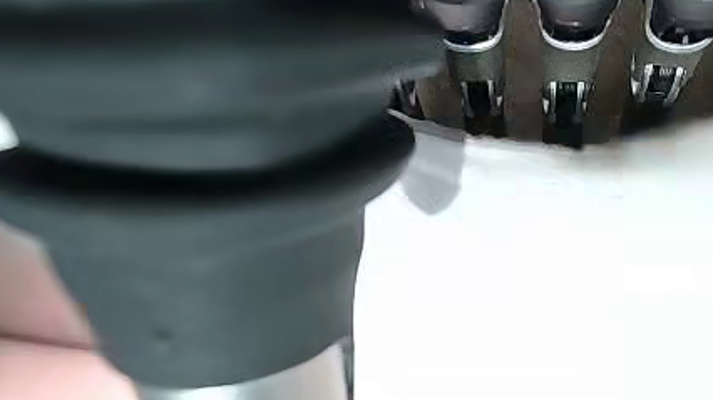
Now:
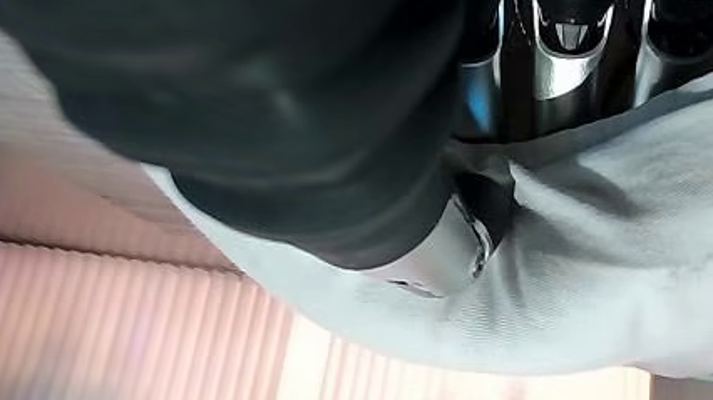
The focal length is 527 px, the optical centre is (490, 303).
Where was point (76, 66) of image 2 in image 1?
on the gripper
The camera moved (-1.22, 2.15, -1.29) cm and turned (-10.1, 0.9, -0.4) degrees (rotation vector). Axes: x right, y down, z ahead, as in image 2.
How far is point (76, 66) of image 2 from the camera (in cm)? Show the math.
Same point in image 1: it moves with the camera, so can't triangulate
Depth by eye ~ 10.3 cm
